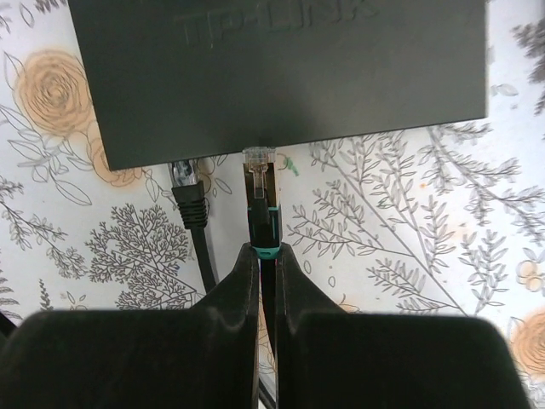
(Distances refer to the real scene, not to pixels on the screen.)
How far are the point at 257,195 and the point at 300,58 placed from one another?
56mm

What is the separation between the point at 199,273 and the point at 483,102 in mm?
153

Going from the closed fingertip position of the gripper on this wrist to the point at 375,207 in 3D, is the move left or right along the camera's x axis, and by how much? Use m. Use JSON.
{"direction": "right", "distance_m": 0.053}

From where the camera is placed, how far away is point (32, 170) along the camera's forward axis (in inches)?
6.69

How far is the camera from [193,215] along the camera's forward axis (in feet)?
0.526

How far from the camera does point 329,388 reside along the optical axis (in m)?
0.030

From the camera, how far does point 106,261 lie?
0.180 meters

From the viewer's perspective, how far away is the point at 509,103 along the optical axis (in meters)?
0.155

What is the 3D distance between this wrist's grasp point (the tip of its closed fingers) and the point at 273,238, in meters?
0.019

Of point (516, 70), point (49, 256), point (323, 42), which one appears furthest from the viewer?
point (49, 256)

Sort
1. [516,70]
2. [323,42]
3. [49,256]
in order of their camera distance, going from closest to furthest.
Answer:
[323,42] < [516,70] < [49,256]

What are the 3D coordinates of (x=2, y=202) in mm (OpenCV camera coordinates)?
(-142, -3, 174)

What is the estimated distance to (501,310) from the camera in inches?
7.04

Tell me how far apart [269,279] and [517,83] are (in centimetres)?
14.4

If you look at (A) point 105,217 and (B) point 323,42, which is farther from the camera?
(A) point 105,217

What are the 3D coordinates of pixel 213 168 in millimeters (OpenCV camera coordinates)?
(-30, -20, 167)

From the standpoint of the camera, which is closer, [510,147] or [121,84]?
[121,84]

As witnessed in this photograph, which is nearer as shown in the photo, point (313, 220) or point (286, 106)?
point (286, 106)

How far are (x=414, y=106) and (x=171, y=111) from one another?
0.321 feet

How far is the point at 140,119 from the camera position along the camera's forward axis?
13.7 cm

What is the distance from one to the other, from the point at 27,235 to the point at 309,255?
15.2 centimetres

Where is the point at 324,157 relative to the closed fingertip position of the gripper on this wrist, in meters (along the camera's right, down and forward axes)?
(0.026, -0.044, 0.014)

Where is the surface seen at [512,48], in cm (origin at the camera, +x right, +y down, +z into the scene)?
(10.8, -7.2, 14.9)

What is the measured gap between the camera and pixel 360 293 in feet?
0.588

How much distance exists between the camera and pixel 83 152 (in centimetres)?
16.7

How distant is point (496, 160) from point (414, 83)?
0.217 ft

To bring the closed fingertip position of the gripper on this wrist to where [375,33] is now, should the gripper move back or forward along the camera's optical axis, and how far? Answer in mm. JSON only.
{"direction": "back", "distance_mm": 22}
